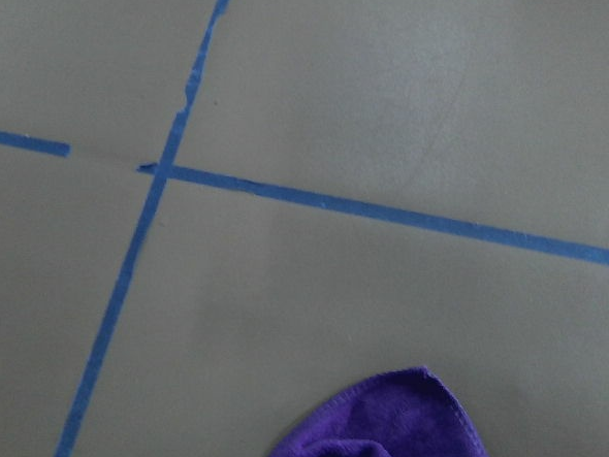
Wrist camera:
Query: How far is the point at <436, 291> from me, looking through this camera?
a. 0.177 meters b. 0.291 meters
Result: b. 0.291 meters
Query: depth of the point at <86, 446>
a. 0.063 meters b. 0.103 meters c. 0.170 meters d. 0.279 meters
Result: d. 0.279 meters
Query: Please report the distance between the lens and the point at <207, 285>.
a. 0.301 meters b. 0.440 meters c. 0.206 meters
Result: a. 0.301 meters
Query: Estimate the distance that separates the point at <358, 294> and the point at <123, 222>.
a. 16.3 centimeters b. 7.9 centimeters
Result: a. 16.3 centimeters
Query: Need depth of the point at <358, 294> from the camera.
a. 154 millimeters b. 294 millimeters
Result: b. 294 millimeters
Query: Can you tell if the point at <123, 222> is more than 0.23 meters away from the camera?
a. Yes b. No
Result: a. Yes
